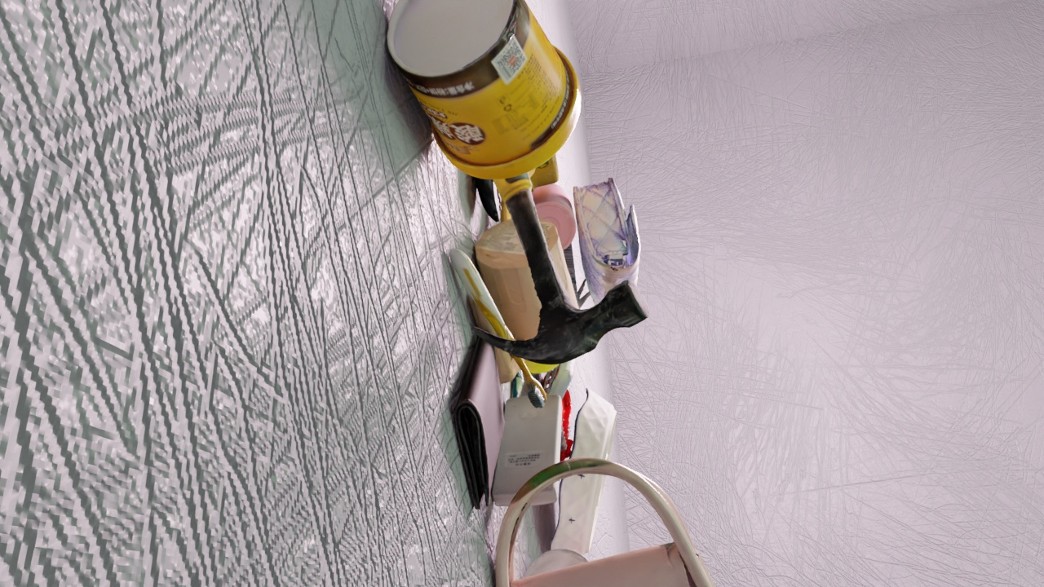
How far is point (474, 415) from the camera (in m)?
0.595
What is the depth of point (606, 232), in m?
0.967
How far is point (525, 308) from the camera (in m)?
0.653
